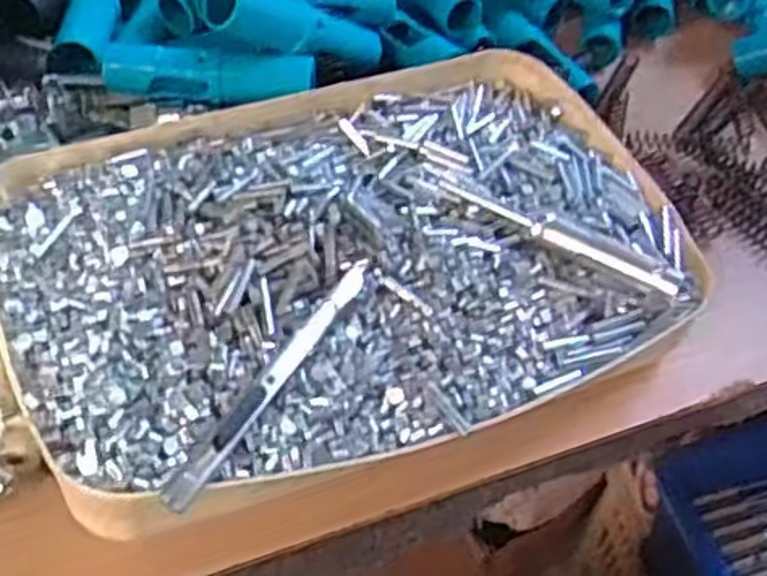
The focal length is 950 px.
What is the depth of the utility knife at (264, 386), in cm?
40.3
